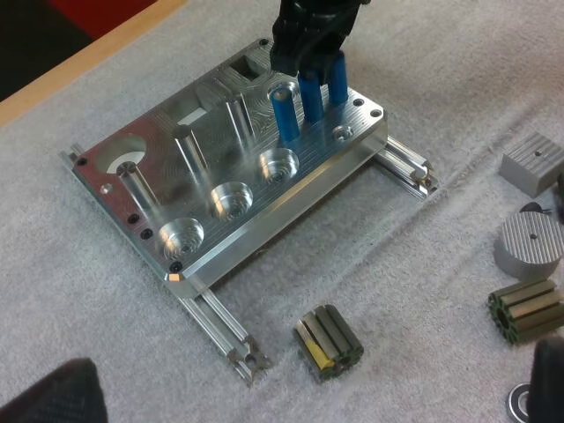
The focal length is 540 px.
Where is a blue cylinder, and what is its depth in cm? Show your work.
Position in the image: (283, 103)
Edge pixels: (279, 88), (292, 139)
Apparent span = sqrt((292 - 279)^2 + (139 - 88)^2) = 53 px
True span ≈ 4.4 cm
Distance = focal length * true span / apparent span = 540 * 4.4 / 53 = 44.8 cm
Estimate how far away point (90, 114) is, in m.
0.604
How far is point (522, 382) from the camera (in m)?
0.377
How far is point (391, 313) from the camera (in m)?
0.419
